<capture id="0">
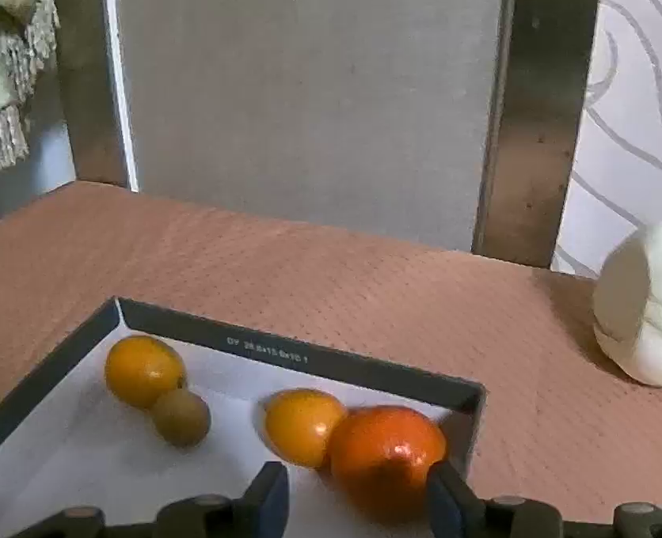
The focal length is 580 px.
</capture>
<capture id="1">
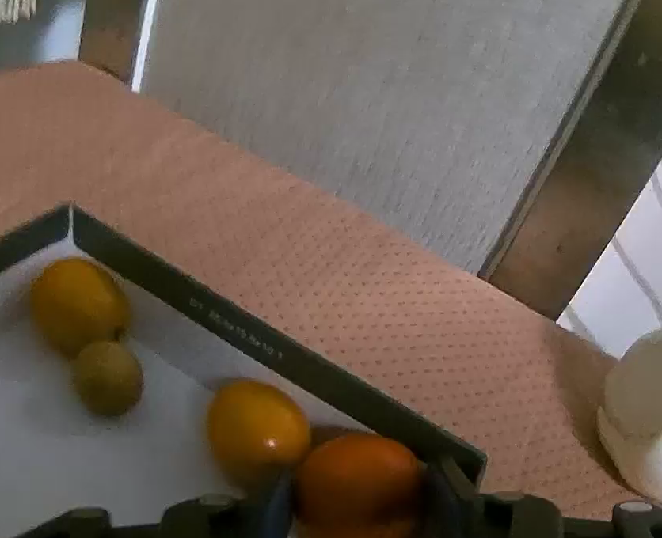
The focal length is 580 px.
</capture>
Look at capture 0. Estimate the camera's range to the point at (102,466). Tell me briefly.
The scene depth at the point at (102,466) is 0.224 m.
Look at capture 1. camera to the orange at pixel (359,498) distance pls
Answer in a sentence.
In camera coordinates, the orange at pixel (359,498) has a depth of 0.128 m.
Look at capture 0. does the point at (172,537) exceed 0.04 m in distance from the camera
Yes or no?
Yes.
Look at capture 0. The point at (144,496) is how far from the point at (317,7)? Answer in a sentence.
The distance from the point at (317,7) to the point at (144,496) is 0.304 m.
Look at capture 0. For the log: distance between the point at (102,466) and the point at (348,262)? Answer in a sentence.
The distance separating the point at (102,466) and the point at (348,262) is roughly 0.193 m.
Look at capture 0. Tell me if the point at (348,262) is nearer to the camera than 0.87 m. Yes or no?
Yes.
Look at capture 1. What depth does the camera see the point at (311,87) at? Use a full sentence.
The distance from the camera to the point at (311,87) comes out to 0.355 m.
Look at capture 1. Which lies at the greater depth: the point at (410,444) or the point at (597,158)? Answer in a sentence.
Of the pair the point at (410,444) and the point at (597,158), the one farther out is the point at (597,158).
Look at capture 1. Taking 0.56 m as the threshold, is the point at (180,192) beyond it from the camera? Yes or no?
No.
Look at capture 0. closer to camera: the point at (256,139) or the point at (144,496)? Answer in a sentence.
Comparing how far the point at (256,139) and the point at (144,496) are from the camera, the nearer is the point at (144,496).
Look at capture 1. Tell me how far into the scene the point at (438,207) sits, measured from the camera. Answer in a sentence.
The picture puts the point at (438,207) at a depth of 0.360 m.
